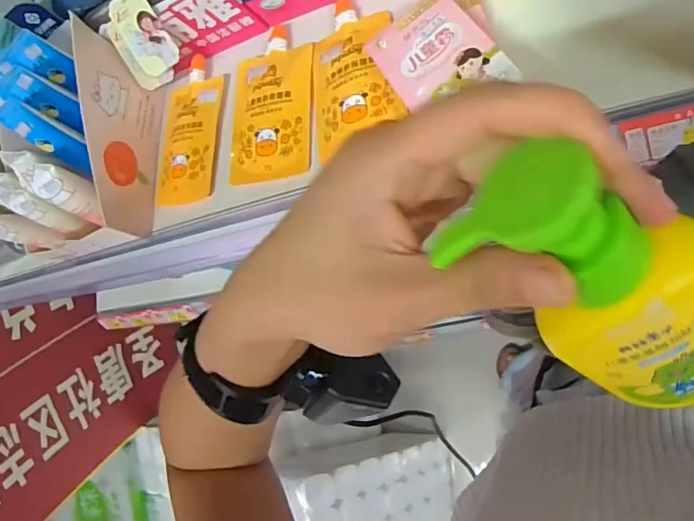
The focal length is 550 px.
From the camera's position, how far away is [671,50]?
0.919 feet

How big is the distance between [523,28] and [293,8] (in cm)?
19.7

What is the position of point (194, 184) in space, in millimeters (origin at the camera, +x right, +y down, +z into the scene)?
(-133, -57, 459)

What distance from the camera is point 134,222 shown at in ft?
1.562

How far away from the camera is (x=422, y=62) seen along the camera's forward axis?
329 millimetres

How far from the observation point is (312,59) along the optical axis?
41.3 cm

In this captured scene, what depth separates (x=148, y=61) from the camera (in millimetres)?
450

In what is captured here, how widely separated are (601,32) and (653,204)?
23.6 cm

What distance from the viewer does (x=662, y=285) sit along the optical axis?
137mm

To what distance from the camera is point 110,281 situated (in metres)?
0.579

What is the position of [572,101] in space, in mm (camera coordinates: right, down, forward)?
(53, -37, 119)

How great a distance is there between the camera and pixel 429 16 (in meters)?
0.331

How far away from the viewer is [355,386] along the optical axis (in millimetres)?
255

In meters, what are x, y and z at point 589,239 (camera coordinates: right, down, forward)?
(0.060, -0.004, 0.129)
